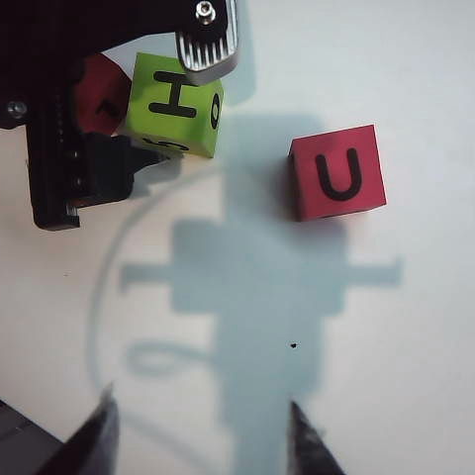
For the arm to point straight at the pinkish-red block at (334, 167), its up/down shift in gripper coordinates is 3 centimetres down.
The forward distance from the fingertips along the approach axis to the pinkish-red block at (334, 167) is 20 centimetres.
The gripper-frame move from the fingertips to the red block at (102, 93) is 9 centimetres left, 1 centimetre up and 23 centimetres forward.
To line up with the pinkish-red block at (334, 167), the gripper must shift right.
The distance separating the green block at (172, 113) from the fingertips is 22 centimetres.
